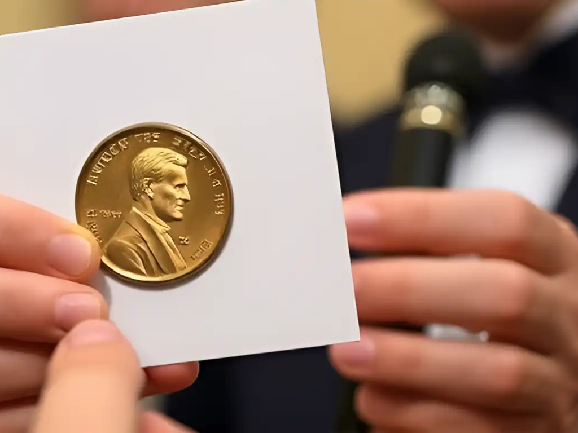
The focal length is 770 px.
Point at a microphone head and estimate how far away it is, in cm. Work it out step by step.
Location: (449, 64)
Opposite edges: (411, 54), (486, 76)
Size in pixels = √((486 − 411)² + (76 − 54)²) = 78 px
Physical size ≈ 4.6 cm
Distance from the camera = focal length × physical size / size in pixels = 770 × 4.6 / 78 = 45.4 cm
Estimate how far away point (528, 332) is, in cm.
37.5
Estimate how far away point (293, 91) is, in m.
0.315
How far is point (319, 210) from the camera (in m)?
0.317
